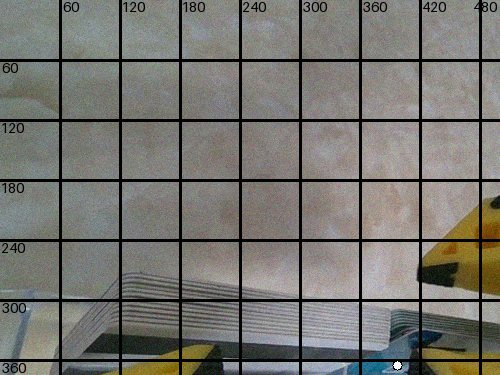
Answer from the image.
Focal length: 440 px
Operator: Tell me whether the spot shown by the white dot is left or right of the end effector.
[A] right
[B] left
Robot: A
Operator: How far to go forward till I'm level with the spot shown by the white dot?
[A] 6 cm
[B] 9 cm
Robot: A
